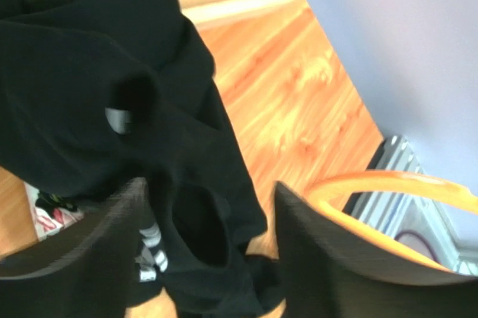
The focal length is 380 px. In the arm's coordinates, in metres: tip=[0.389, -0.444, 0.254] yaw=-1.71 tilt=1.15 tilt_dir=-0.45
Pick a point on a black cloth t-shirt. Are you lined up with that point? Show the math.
Black cloth t-shirt: at (6, 61)
Where the gripper would land, going straight down: (59, 197)
Error right in the picture ≈ -0.064 m
Error up in the picture ≈ 0.075 m
Picture right, in the arm's axes = (cos(yaw), sin(yaw)) = (cos(-1.71), sin(-1.71)) = (-0.139, -0.990)
Picture up, in the arm's axes = (-sin(yaw), cos(yaw)) = (0.990, -0.139)
Move = error right × picture right + error up × picture up = -0.064 × (-0.139, -0.990) + 0.075 × (0.990, -0.139) = (0.083, 0.053) m
Goal = tip + move = (0.389, -0.444) + (0.083, 0.053) = (0.472, -0.391) m
Length of the move = √(0.083² + 0.053²) = 0.098 m
Lined up (within 0.02 m)? 0.098 ≥ 0.02, so no
